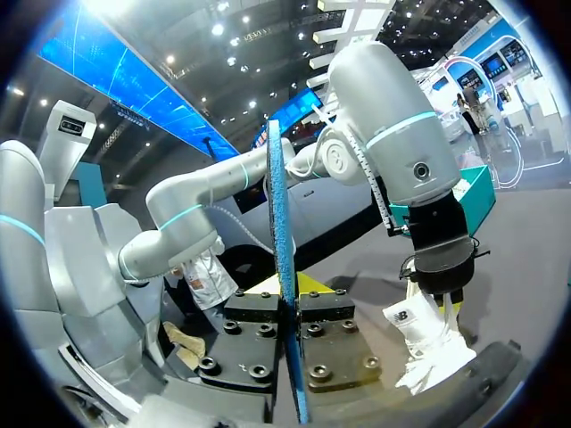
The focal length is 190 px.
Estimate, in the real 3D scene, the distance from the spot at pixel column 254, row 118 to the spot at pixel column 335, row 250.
Estimated: 573.9 cm.
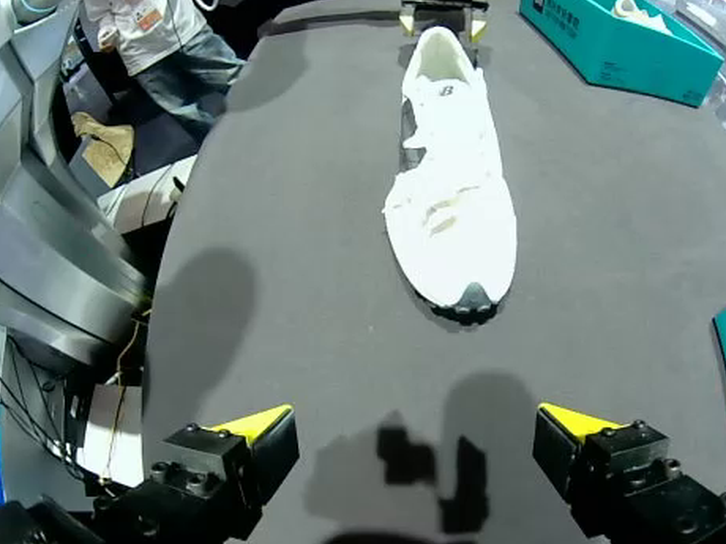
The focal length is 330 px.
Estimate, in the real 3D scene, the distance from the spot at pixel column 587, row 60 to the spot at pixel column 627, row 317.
Estimated: 43.1 cm.
